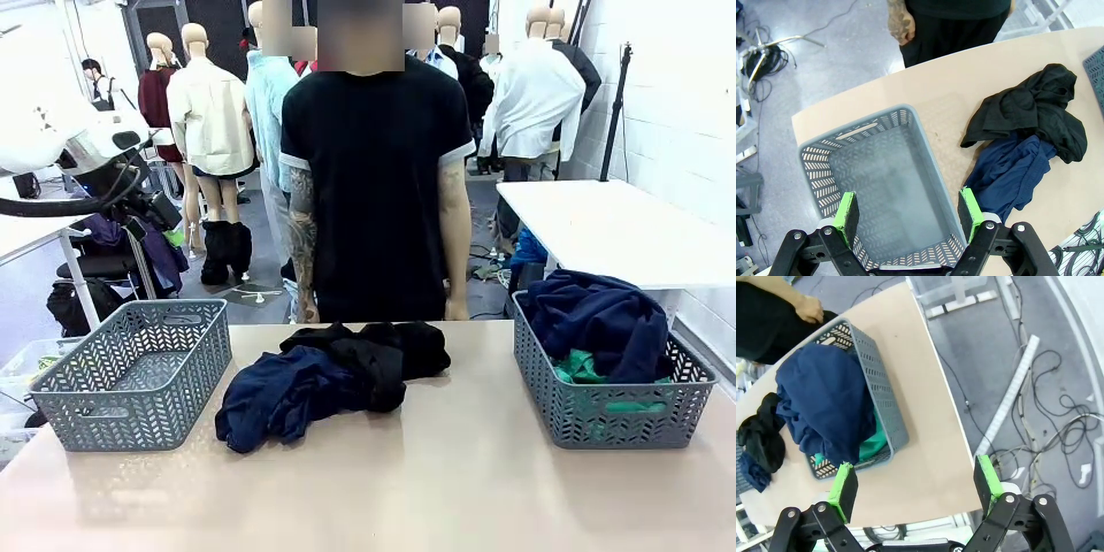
(1) The empty grey basket at (817, 173) or the point at (777, 8), which one's closer?
Solution: empty grey basket at (817, 173)
(2) What's the extra depth of the point at (756, 40) beyond the table at (954, 86) in cm? No need to be exact.
Solution: 87
(3) Let me check the distance from the table at (954, 86) to the point at (756, 40). Use cm. No need to be exact.
Solution: 200
(4) Of the point at (835, 209) and the point at (928, 120), which lies nearer to the camera?
Solution: point at (835, 209)
(5) What depth would a depth sensor at the camera report for the point at (805, 201) in cm? No need to be exact.
Solution: 127
(6) Where along the depth axis is the point at (1031, 48), counting from the camera in cm? No need to be exact.
Solution: 49
(7) What's the camera's distance to the point at (808, 195) in cm? No need to be exact.
Solution: 127
